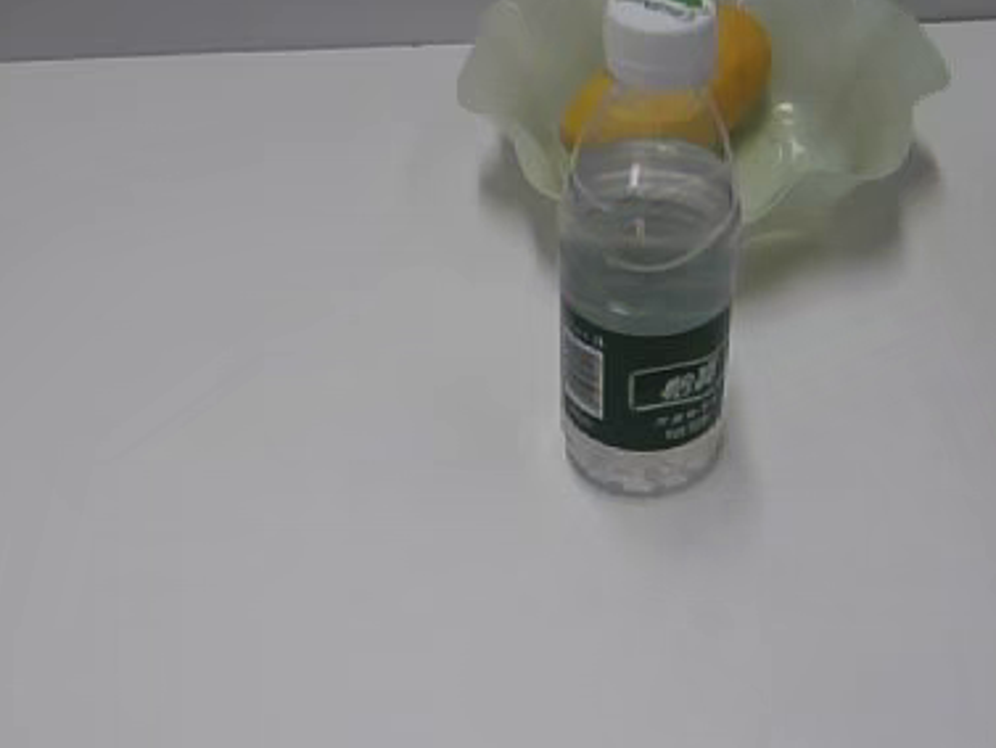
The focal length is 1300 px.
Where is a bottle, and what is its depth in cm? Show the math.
Pixel: (651, 218)
Edge pixels: (561, 236), (738, 236)
Span in pixels = 738 - 561 = 177 px
Physical span ≈ 5.6 cm
Depth = focal length × physical span / span in pixels = 1300 × 5.6 / 177 = 41.1 cm
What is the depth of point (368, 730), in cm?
40.9
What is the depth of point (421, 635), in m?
0.434
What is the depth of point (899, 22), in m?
0.584
